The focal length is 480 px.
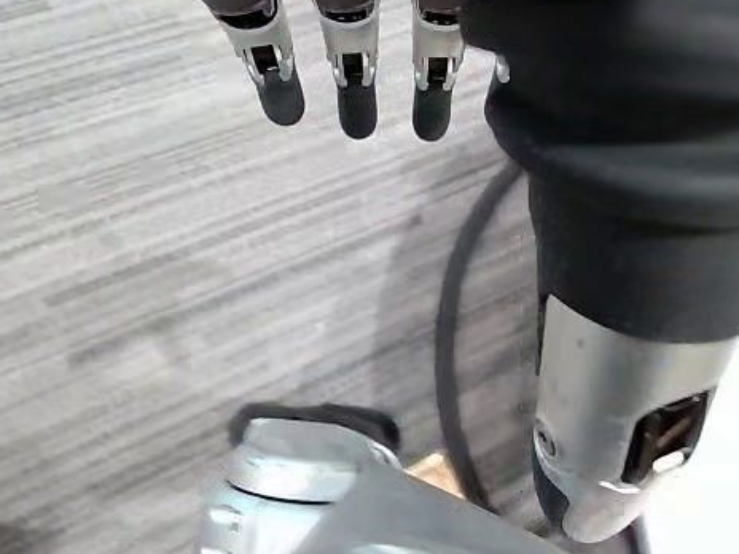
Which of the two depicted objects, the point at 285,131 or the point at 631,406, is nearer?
the point at 631,406

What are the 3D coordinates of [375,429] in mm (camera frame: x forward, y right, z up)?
(585, 8, -180)

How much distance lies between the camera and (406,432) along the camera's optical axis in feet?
1.938

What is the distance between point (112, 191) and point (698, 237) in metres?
0.625

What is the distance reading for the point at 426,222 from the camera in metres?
0.622

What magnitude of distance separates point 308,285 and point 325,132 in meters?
0.197

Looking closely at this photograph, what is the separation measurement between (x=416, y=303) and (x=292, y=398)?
0.186m

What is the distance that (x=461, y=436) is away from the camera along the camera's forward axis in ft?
1.970

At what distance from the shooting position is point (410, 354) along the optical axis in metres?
0.601

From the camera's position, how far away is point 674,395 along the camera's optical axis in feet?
0.226

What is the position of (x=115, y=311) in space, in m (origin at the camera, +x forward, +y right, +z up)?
(0.560, -0.278, -0.036)

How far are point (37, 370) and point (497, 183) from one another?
1.899 feet

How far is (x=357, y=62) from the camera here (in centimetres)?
16.9

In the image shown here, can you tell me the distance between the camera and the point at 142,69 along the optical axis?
23.34 inches

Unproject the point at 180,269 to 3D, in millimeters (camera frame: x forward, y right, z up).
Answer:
(572, -215, 9)

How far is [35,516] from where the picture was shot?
52.7cm

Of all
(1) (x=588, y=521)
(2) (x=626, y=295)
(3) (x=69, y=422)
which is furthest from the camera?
(3) (x=69, y=422)

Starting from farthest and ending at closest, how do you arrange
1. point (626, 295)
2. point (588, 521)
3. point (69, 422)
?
point (69, 422) > point (588, 521) > point (626, 295)

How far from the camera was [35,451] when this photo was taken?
53.3 cm

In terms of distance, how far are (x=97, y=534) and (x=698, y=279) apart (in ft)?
2.058

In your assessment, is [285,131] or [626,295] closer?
[626,295]

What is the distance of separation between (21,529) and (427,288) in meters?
0.491
